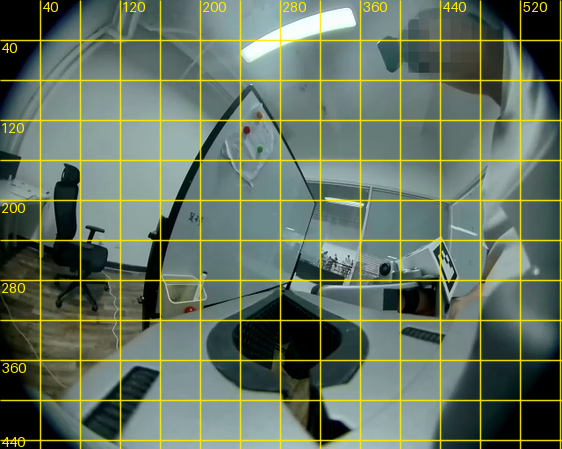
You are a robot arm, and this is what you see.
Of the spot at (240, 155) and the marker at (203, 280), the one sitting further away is the spot at (240, 155).
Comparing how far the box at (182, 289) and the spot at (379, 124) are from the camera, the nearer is the box at (182, 289).
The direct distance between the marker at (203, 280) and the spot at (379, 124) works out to 3.16 meters.
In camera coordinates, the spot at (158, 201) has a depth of 1.47 meters.
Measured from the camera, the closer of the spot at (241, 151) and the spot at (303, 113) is the spot at (241, 151).
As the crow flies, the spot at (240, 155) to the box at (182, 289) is 0.49 meters.
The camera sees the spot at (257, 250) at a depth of 0.70 meters.
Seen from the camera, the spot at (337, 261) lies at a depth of 1.78 meters.
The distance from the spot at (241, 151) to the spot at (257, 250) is 0.48 meters.
